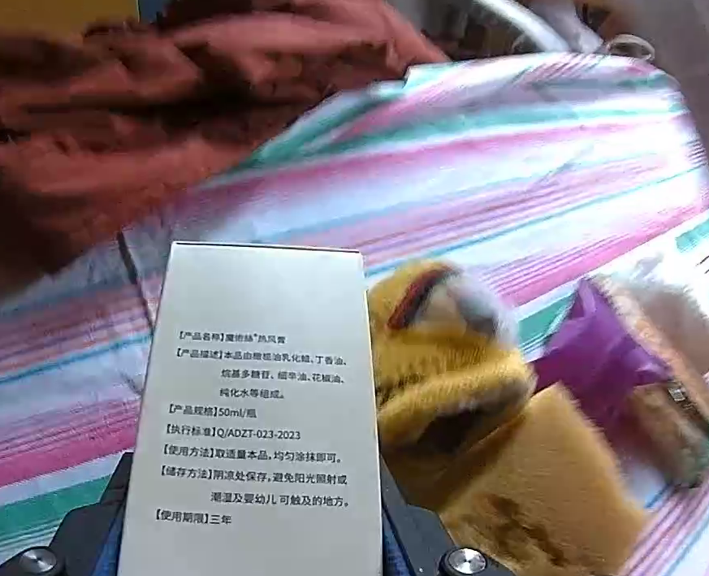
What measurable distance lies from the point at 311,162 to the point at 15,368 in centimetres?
17.0

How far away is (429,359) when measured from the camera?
14.3 centimetres

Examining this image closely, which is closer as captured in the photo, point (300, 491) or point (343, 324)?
point (300, 491)

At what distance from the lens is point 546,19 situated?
0.868m

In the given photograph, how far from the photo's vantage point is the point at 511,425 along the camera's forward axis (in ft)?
0.449

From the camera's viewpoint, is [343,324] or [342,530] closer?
[342,530]

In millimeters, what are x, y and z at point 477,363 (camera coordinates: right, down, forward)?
(36, 21, 140)

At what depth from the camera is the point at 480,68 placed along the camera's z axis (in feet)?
1.111

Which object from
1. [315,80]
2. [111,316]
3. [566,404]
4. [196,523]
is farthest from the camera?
[315,80]

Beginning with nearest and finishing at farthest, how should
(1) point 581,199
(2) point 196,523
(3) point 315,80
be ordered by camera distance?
(2) point 196,523, (3) point 315,80, (1) point 581,199

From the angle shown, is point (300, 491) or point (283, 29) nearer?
point (300, 491)

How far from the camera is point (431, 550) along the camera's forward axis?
80 mm

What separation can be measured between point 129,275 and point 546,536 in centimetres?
17.4

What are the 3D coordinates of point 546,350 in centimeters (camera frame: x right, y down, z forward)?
(7.6, 2.2, 18.4)

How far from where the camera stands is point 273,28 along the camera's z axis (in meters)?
0.257

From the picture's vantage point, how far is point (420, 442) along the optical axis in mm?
139

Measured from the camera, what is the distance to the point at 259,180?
232mm

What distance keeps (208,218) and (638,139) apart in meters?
0.376

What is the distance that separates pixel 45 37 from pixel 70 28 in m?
0.539

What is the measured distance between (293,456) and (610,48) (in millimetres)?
1119

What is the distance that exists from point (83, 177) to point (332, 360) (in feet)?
0.422

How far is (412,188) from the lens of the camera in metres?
0.254

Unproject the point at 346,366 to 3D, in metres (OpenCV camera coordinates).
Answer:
(-0.002, 0.017, 0.105)
